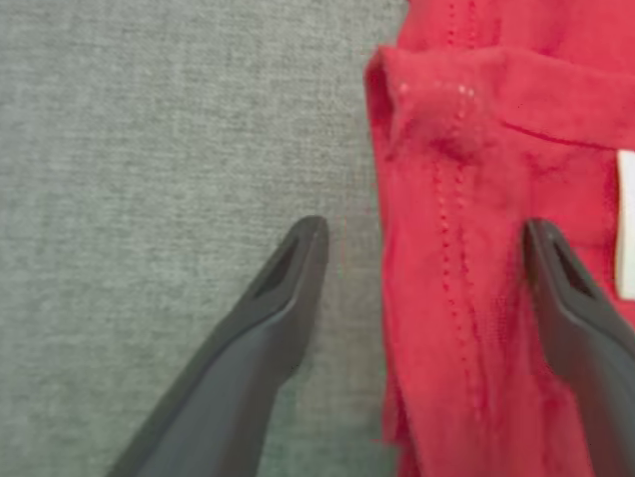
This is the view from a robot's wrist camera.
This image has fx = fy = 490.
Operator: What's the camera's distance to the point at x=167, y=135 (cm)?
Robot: 10.7cm.
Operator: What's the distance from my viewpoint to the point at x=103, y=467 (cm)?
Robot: 9.5cm.
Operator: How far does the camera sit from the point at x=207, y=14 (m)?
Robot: 0.114m.
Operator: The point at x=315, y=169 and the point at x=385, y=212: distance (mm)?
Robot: 18mm.
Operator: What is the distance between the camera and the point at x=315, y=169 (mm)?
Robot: 103mm.
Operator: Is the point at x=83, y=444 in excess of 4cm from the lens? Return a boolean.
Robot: True
